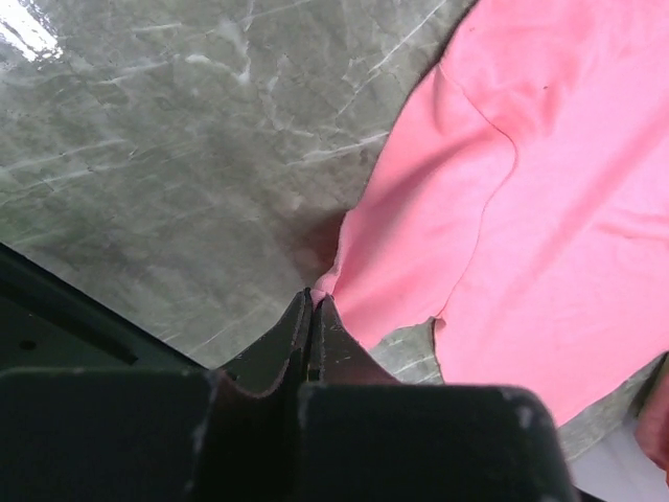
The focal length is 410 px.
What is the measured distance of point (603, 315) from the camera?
1.378 feet

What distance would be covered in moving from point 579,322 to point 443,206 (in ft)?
0.89

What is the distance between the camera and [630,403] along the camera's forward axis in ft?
2.11

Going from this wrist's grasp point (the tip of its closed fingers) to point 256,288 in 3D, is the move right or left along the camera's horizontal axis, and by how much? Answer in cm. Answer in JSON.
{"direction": "left", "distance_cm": 3.6}

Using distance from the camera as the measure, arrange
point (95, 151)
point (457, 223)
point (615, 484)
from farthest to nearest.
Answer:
1. point (615, 484)
2. point (457, 223)
3. point (95, 151)

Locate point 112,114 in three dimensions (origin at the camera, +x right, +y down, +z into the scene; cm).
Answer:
(-8.4, -5.3, 15.4)

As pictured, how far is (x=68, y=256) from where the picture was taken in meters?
0.18

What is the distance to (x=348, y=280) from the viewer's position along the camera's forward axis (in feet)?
0.77

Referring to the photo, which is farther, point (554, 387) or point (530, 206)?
point (554, 387)

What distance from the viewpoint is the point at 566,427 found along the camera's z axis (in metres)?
0.58

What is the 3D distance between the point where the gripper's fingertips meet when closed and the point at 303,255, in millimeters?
79

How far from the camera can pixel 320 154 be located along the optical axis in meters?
0.20

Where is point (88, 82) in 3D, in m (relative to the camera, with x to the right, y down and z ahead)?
(-0.088, -0.062, 0.145)

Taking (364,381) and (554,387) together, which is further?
(554,387)

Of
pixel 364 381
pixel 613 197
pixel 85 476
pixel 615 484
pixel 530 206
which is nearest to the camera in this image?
pixel 85 476

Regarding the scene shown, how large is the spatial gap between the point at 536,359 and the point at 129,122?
415mm

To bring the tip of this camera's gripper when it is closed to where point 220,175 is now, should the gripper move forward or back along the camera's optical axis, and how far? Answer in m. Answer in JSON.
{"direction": "forward", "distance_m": 0.034}

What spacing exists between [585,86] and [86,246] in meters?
0.28

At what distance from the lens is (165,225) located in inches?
7.32

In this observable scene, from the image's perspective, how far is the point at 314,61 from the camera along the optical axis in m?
0.17

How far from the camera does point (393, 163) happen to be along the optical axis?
0.21 metres

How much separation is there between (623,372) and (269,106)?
0.60m

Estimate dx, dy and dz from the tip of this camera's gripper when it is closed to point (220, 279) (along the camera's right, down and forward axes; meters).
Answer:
(-0.053, -0.004, 0.064)

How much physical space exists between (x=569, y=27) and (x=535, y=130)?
0.05 meters

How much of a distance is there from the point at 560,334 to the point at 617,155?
0.634ft

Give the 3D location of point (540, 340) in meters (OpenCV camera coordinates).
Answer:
(0.201, 0.084, 0.393)

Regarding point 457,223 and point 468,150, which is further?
point 457,223
